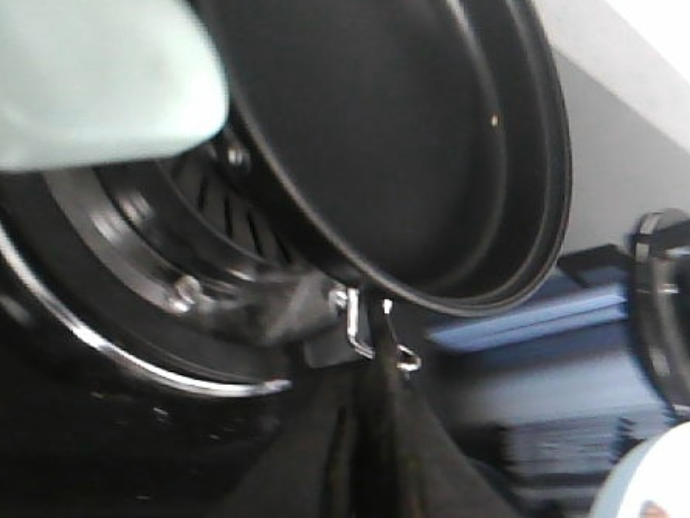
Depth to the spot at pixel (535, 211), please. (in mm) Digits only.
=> 264
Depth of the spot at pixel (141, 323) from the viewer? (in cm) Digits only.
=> 22.2
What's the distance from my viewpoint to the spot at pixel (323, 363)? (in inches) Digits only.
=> 10.6
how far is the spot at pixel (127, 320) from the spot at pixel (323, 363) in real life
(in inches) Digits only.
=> 3.0
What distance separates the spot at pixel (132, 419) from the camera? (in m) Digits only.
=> 0.228
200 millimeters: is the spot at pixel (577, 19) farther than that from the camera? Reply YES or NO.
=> YES.
